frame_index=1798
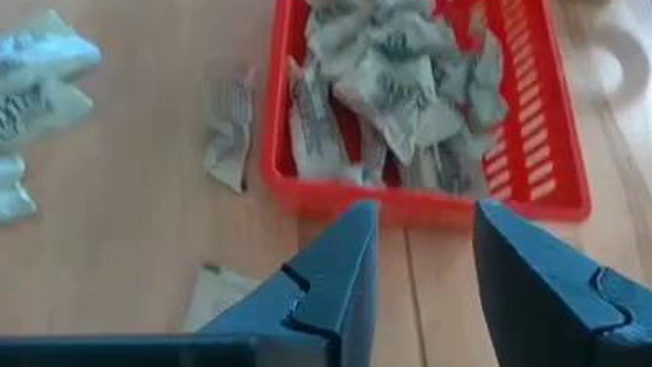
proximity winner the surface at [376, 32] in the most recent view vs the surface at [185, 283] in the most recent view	The surface at [185, 283] in the most recent view.
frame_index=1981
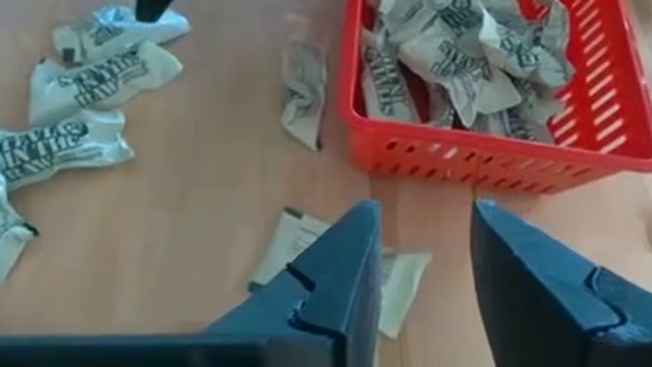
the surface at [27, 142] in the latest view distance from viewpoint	193 millimeters.
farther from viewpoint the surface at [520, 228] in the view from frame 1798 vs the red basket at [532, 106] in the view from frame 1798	The red basket at [532, 106] in the view from frame 1798.
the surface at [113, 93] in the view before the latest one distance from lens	217 millimeters.
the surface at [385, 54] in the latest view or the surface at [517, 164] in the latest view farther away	The surface at [385, 54] in the latest view.
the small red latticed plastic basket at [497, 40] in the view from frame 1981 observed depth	214 millimeters.
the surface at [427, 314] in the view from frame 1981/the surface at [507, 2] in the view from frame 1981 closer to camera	The surface at [427, 314] in the view from frame 1981.
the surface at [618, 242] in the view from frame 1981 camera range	218 millimeters.
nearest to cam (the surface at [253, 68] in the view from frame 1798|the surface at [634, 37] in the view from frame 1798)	The surface at [253, 68] in the view from frame 1798.
